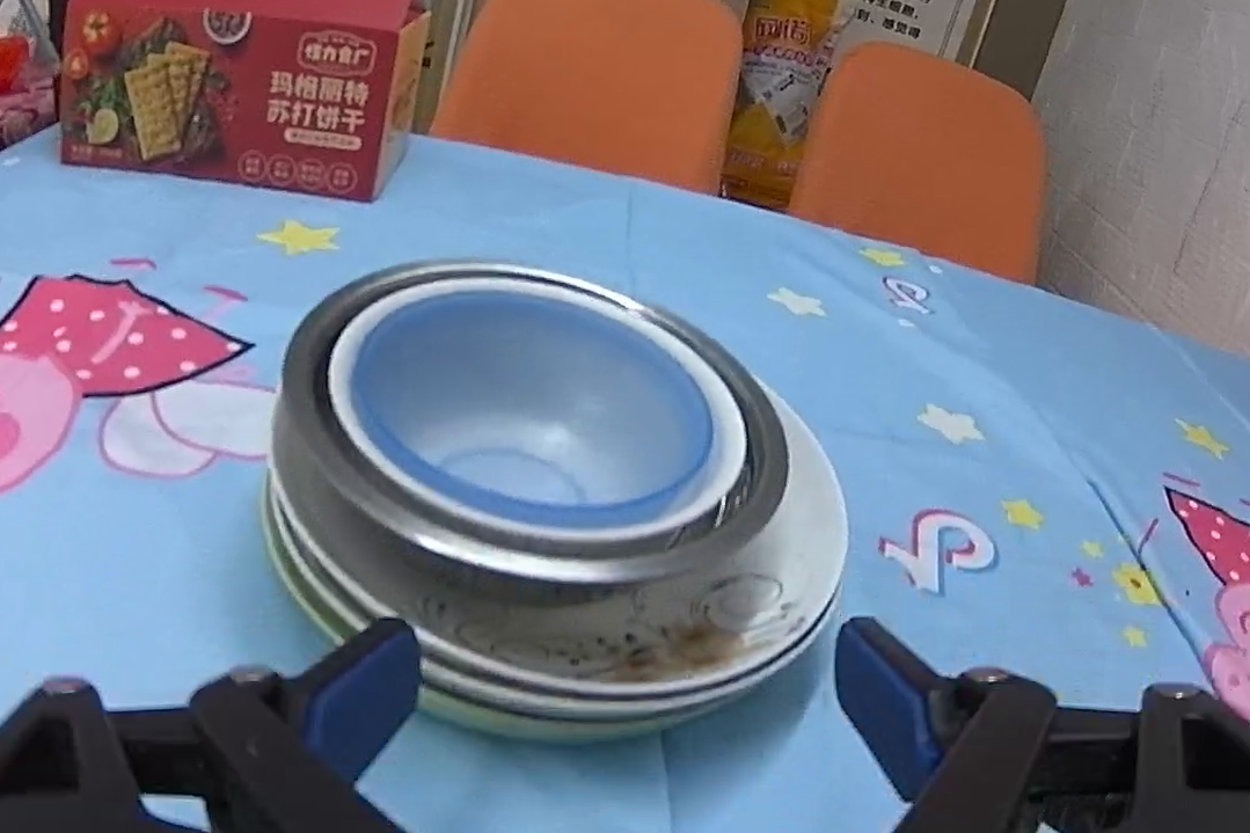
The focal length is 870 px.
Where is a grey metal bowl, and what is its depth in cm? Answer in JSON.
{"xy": [331, 486], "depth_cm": 19.2}
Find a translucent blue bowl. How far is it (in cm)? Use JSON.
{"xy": [524, 408], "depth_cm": 27.9}
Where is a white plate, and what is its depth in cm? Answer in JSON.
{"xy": [692, 633], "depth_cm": 21.6}
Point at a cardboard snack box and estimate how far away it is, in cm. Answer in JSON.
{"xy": [254, 63], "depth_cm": 44.3}
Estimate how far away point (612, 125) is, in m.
1.031
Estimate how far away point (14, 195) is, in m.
0.401
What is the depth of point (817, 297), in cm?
55.1
